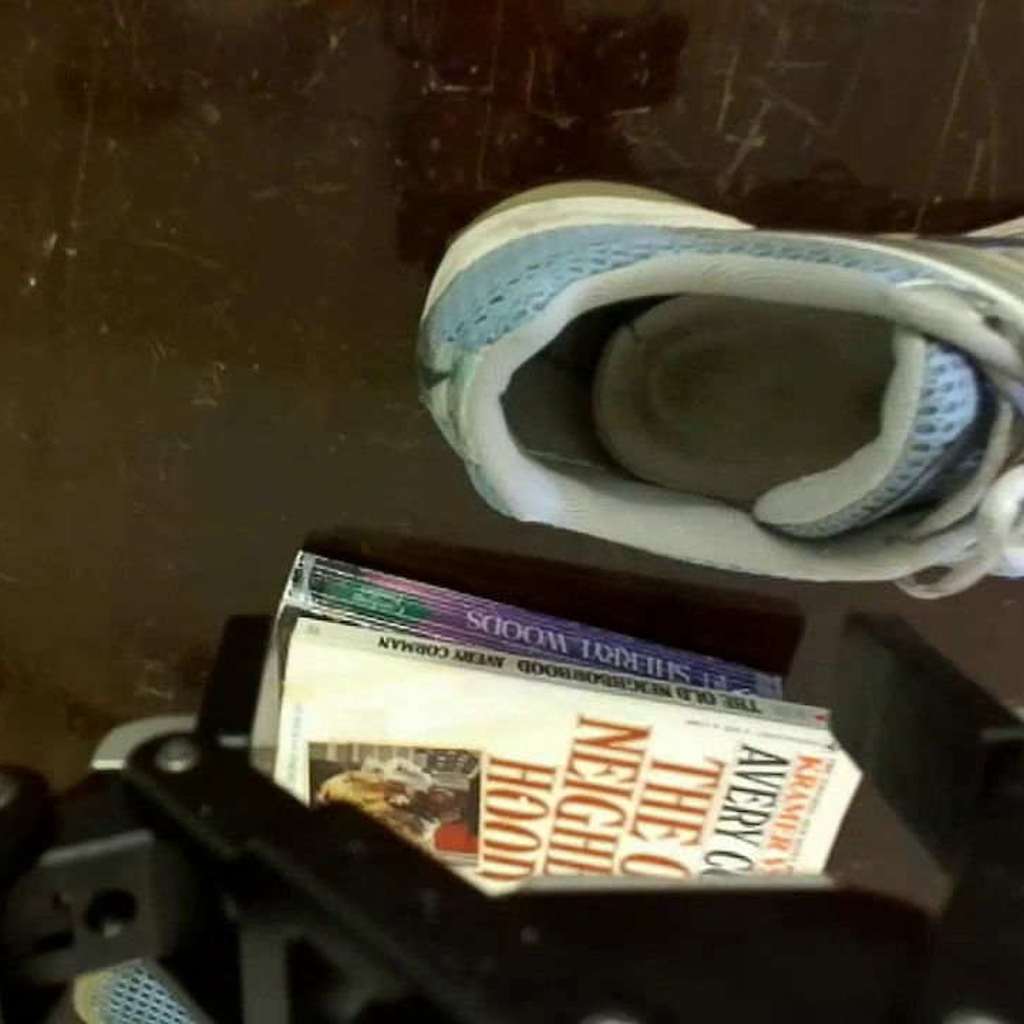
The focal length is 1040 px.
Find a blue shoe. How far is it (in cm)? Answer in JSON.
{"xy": [933, 414], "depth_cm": 19.6}
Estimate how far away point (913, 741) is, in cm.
13.8
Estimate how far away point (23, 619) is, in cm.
38.9
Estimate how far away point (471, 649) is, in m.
0.325
